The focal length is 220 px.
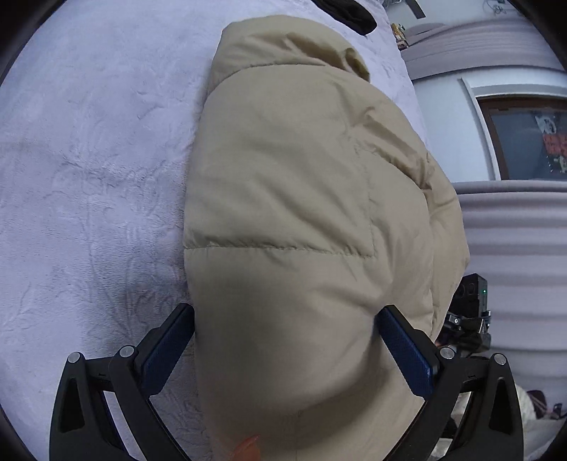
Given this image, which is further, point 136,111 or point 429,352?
point 136,111

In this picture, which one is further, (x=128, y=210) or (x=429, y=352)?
(x=128, y=210)

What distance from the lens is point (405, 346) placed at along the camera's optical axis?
85 millimetres

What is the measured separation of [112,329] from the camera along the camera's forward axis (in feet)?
0.324

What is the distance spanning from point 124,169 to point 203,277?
8.9 cm

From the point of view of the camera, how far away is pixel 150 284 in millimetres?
122

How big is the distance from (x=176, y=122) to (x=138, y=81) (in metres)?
0.051

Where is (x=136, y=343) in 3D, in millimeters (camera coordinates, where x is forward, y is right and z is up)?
(107, -97, -65)

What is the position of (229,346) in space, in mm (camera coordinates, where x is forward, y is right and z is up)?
(93, -26, -48)

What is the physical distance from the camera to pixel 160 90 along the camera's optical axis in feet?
0.370

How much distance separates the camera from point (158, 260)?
0.127 meters

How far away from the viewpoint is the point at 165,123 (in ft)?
0.394

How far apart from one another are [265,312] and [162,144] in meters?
0.125

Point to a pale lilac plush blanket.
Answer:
(89,159)

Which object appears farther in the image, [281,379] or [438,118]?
[438,118]

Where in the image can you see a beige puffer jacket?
[301, 198]

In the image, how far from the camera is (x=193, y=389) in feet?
0.426

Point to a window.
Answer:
(525,138)

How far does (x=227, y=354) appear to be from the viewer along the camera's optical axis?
93mm

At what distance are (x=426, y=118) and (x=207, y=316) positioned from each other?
5.389 ft
